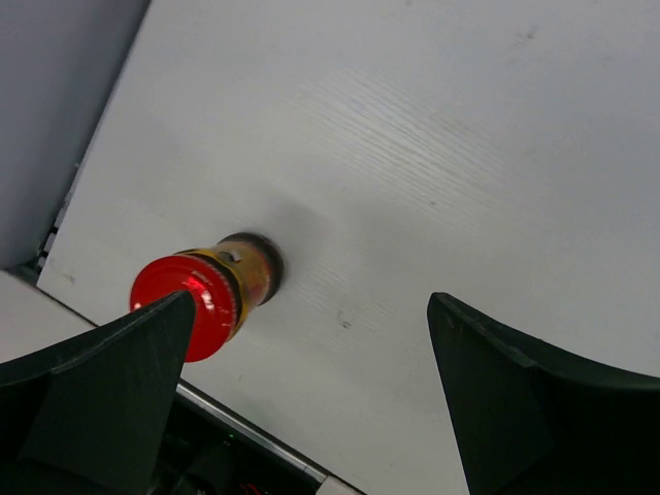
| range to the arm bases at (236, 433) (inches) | 16 |
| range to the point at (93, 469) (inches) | 3 |
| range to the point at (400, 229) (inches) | 13 |
